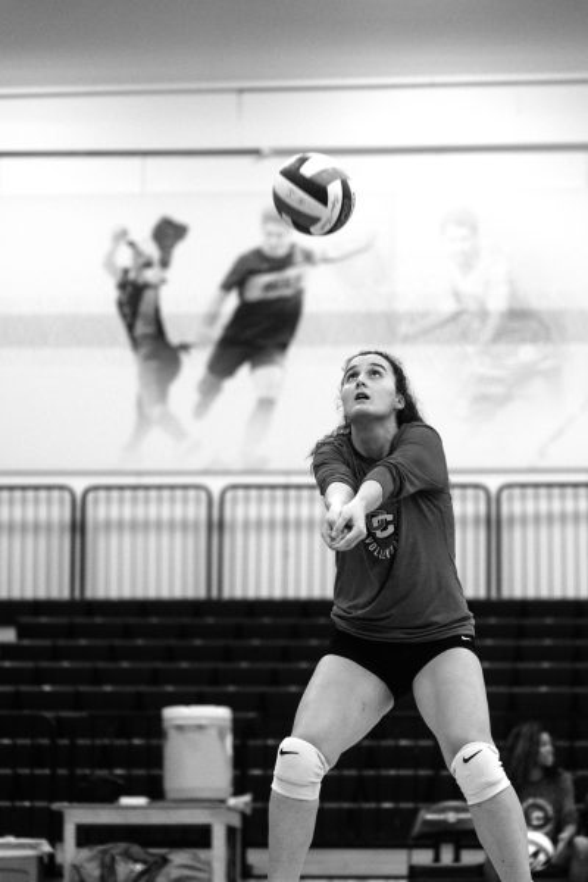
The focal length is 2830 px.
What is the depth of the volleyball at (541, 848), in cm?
1349.6
